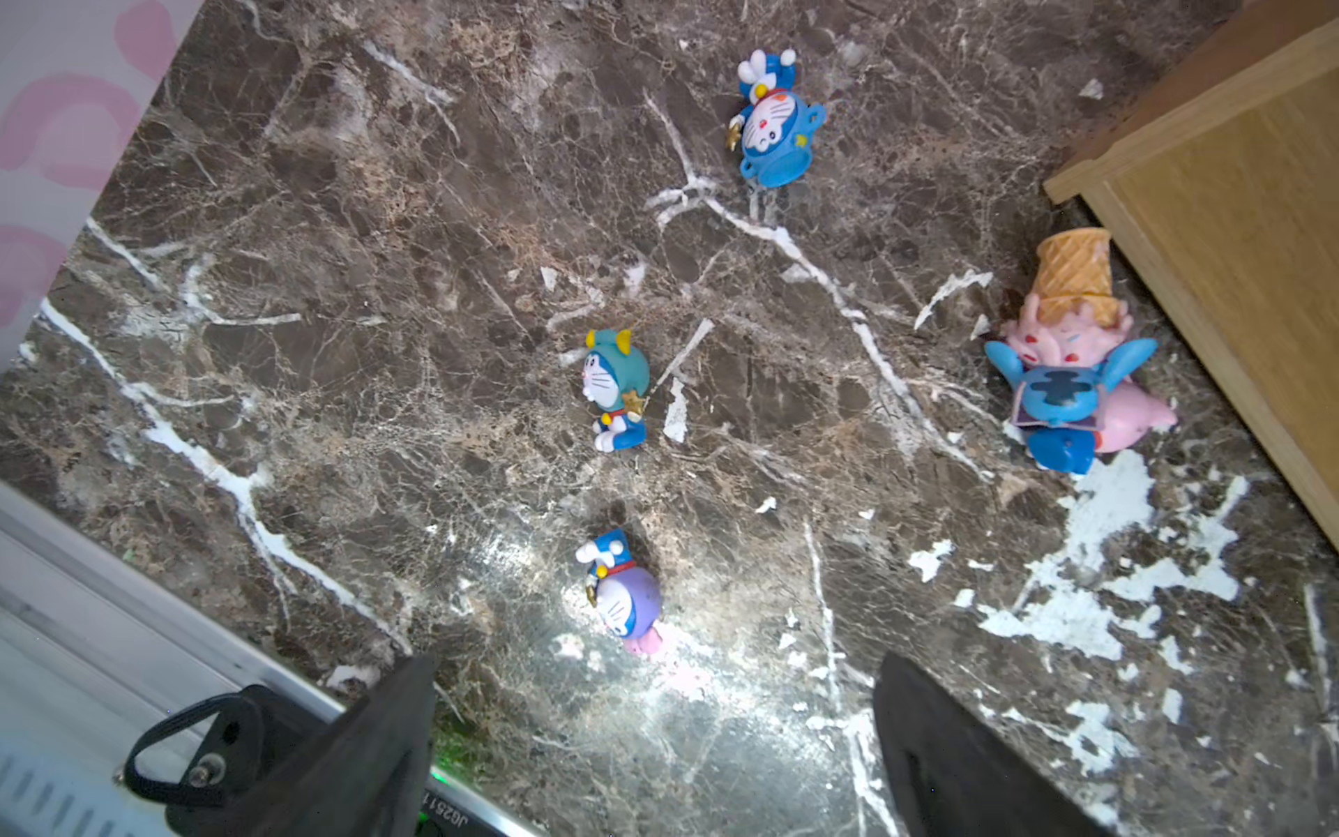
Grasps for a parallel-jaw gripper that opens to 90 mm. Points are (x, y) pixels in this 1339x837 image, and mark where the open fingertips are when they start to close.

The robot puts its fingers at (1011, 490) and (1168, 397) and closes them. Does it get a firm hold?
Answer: Yes

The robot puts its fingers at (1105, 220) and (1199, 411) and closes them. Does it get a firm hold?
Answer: No

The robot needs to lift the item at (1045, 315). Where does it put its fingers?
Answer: [[960, 392], [1135, 329]]

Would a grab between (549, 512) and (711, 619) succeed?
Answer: Yes

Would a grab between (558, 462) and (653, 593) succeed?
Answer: No

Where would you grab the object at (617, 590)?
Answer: [[585, 609], [668, 549]]

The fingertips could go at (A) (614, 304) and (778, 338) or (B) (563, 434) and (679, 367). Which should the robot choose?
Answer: B

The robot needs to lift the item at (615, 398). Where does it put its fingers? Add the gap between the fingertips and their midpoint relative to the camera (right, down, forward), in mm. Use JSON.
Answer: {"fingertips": [[567, 391], [672, 389]], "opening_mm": 48, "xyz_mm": [-16, -11, 212]}

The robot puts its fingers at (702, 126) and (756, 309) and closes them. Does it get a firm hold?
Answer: No

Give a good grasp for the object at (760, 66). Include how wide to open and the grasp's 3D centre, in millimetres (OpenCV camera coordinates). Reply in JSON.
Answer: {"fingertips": [[713, 158], [819, 103]], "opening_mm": 53, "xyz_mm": [50, -120, 209]}

